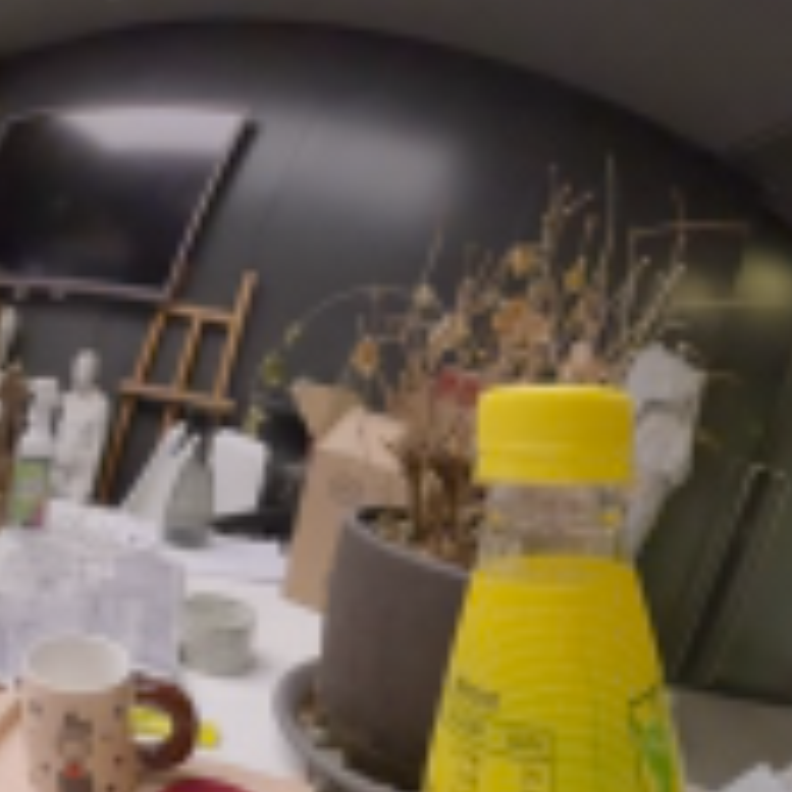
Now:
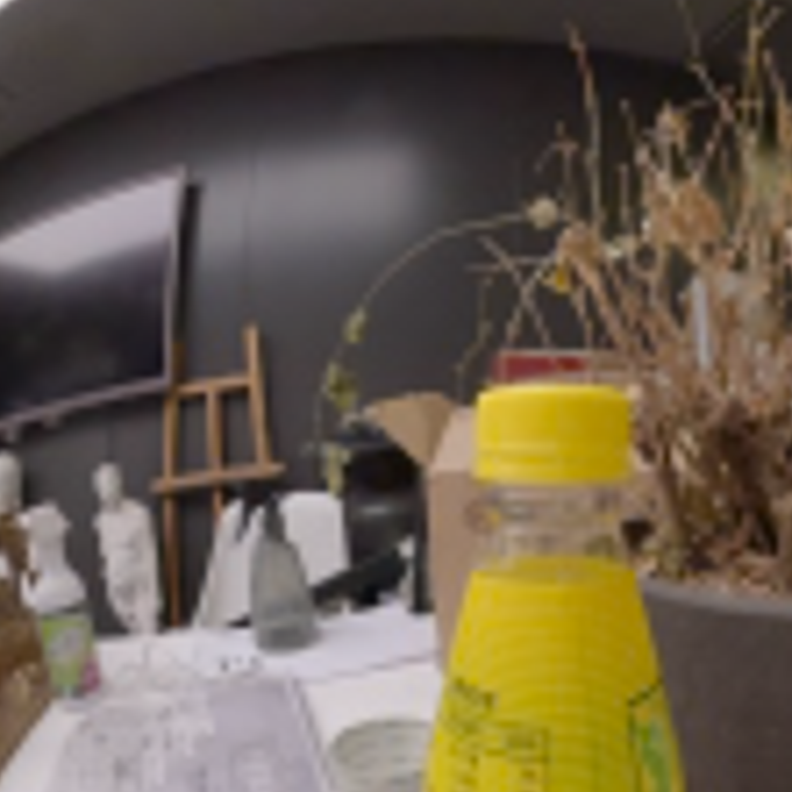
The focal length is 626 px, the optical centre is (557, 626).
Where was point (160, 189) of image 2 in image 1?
[224, 116]
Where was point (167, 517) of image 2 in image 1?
[123, 415]
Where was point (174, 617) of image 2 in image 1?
[103, 497]
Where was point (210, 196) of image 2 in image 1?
[263, 139]
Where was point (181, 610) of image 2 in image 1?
[110, 494]
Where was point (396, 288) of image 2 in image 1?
[384, 280]
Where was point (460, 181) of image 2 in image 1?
[476, 202]
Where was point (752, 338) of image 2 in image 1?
hidden
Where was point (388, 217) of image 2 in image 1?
[403, 214]
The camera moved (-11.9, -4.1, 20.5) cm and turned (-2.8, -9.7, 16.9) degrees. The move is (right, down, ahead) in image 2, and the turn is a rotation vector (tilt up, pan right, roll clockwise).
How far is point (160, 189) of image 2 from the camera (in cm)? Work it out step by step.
In image 1: (224, 116)
Lens distortion: too large to triangulate
Depth ≈ 148.2 cm
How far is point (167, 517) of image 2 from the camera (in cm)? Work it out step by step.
In image 1: (123, 415)
Lens distortion: too large to triangulate
Depth ≈ 197.0 cm
